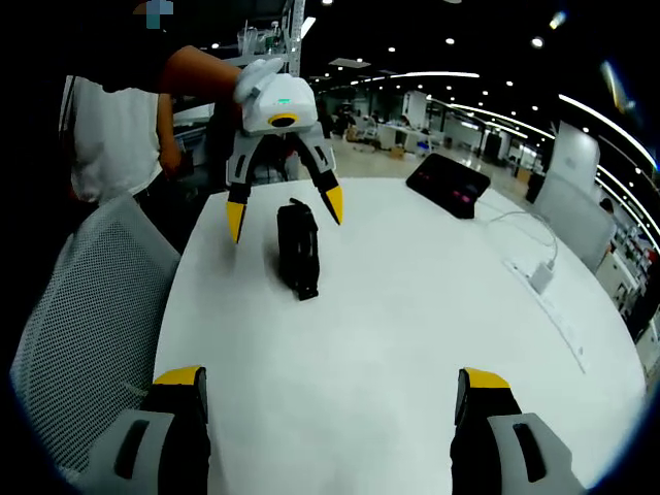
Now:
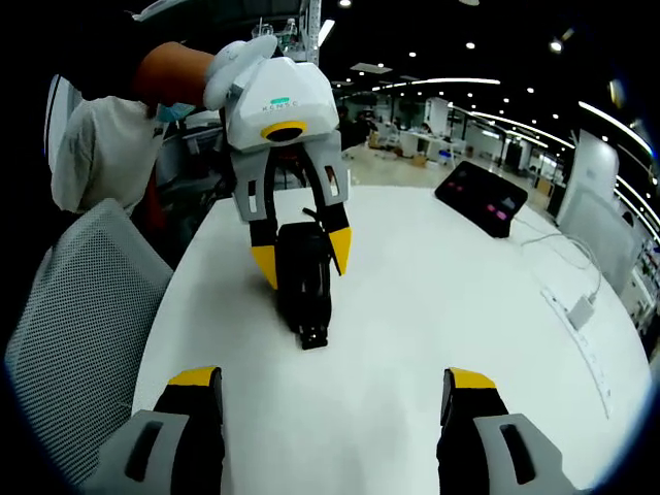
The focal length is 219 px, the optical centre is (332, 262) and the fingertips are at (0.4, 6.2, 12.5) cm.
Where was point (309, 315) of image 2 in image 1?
[303, 273]
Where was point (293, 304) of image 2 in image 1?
[290, 267]
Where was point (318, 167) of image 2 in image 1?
[309, 146]
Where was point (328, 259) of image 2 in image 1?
[316, 229]
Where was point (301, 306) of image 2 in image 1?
[296, 265]
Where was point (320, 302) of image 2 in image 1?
[311, 261]
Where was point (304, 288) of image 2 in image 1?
[300, 248]
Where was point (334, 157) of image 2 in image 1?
[320, 140]
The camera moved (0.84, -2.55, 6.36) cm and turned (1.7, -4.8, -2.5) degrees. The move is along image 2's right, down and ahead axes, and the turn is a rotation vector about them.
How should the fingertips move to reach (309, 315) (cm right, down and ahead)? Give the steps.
Match in image 1: (303, 273)
Lens distortion: small
With the camera's turn undone = (303, 273) rotated by (-1.7, 4.8, 2.5) degrees = (321, 279)
Shift in y = 279 − 315 = -36 px
Pixels from centre = 279 − 262 = 17 px
Depth = (focal length × move down − pixels from centre × move ahead) / shift = (219 × (-2.55) − 17 × 6.36) / (-36) = (-558.45 − 108.12) / (-36) = -666.57 / (-36) = 18.5 cm
Right of the camera = (x − centre x) × depth / focal length = (309 − 332) × 18.5 / 219 = -1.9 cm
Down from the camera = (y − centre y) × depth / focal length = (315 − 262) × 18.5 / 219 = 4.5 cm
From the fingertips = (right, down, depth) − fingertips = (-1.9, 4.5, 18.5) − (0.4, 6.2, 12.5) = (-2.3, -1.7, 6.0) cm
If I closed now, would that point be between the fingertips? no
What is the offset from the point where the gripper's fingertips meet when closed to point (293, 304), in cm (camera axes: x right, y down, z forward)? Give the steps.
Match in image 1: (290, 267)
Lens distortion: small
With the camera's turn undone = (290, 267) rotated by (-1.7, 4.8, 2.5) degrees = (308, 272)
Shift in y = 272 − 304 = -32 px
Pixels from centre = 272 − 262 = 10 px
Depth = (focal length × move down − pixels from centre × move ahead) / shift = (219 × (-2.55) − 10 × 6.36) / (-32) = (-558.45 − 63.6) / (-32) = -622.05 / (-32) = 19.4 cm
Right of the camera ≈ -3.6 cm
Down from the camera ≈ 3.9 cm
From the fingertips = (right, down, depth) − fingertips = (-3.6, 3.9, 19.4) − (0.4, 6.2, 12.5) = (-4.0, -2.3, 6.9) cm
If I closed now, would that point be between the fingertips? no
